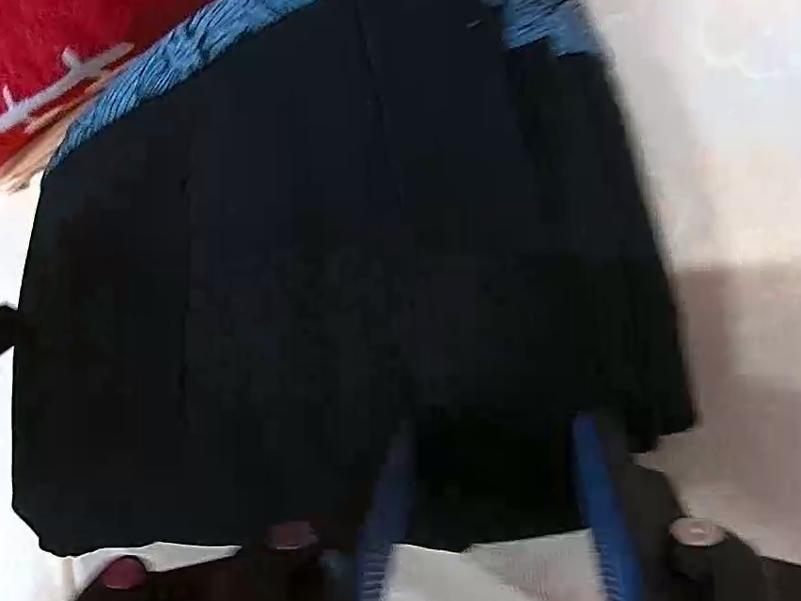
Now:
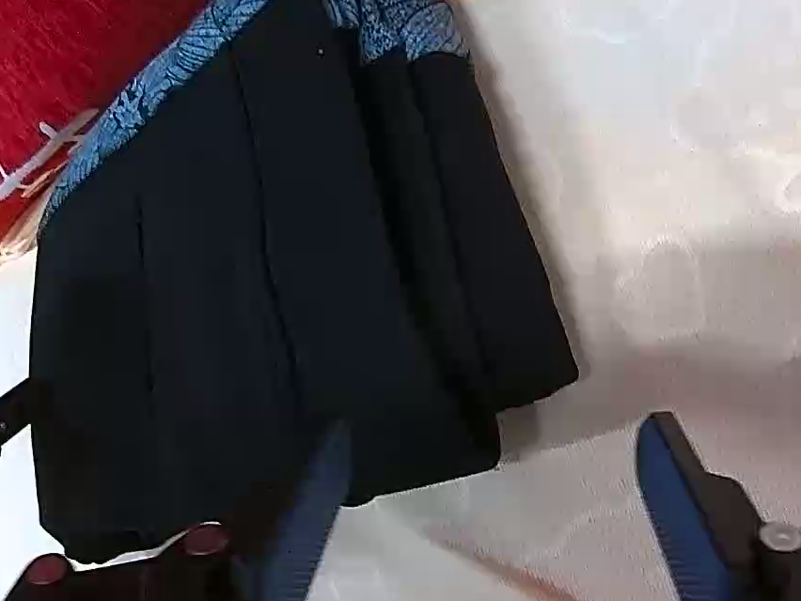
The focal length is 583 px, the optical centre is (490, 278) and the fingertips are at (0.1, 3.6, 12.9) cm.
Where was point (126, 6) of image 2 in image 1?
out of view
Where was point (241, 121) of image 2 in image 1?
[363, 77]
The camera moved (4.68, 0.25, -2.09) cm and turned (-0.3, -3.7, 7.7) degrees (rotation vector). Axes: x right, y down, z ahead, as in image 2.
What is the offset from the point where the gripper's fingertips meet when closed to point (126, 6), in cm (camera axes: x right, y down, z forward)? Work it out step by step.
In image 1: out of view, so can't triangulate
Estimated depth ≈ 21.6 cm
Right of the camera ≈ -17.5 cm
Down from the camera ≈ -13.1 cm
From the fingertips = (right, down, depth) - fingertips = (-17.5, -13.1, 21.6) - (0.1, 3.6, 12.9) = (-17.6, -16.7, 8.7) cm
Between the fingers? no
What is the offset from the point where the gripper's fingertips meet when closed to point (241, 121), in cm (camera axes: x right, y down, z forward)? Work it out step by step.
In image 1: (363, 77)
Lens distortion: too large to triangulate
Estimated depth ≈ 17.8 cm
Right of the camera ≈ -8.4 cm
Down from the camera ≈ -5.3 cm
From the fingertips = (right, down, depth) - fingertips = (-8.4, -5.3, 17.8) - (0.1, 3.6, 12.9) = (-8.5, -8.9, 4.9) cm
Between the fingers? no
